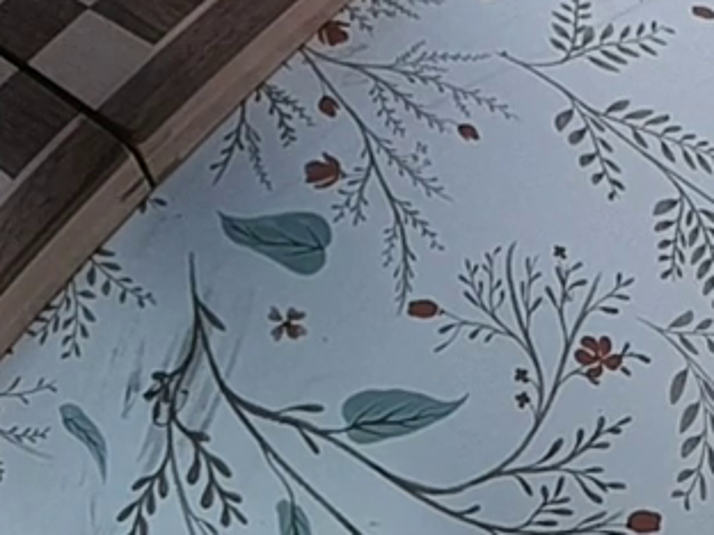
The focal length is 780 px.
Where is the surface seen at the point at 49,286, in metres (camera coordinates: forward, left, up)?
(0.211, 0.088, -0.004)

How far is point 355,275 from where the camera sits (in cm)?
22.1

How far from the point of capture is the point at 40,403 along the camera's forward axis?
0.205m

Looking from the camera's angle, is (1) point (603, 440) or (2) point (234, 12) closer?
(1) point (603, 440)

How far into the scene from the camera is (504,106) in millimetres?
245

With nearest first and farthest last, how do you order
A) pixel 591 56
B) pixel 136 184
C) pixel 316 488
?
pixel 316 488 < pixel 136 184 < pixel 591 56

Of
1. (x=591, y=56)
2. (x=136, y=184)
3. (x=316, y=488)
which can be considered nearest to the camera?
(x=316, y=488)

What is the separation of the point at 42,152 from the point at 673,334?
188mm

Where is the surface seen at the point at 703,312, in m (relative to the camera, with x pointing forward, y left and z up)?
(0.216, -0.103, -0.011)

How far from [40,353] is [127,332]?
27mm

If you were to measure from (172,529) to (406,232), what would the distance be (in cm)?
10.6

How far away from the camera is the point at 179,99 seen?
21.7 cm

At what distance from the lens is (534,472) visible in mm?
198

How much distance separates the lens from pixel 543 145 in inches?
9.42

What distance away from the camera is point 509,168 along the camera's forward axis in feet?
0.773

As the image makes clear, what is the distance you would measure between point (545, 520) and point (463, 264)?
0.247 feet

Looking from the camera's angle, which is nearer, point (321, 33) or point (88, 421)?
point (88, 421)

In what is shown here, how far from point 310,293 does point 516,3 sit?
0.431ft

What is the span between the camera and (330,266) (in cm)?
22.2

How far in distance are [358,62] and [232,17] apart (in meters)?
0.046

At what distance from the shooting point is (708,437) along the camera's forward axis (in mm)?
201

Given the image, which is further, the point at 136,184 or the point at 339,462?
the point at 136,184

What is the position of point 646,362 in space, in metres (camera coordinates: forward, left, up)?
(0.210, -0.082, -0.026)
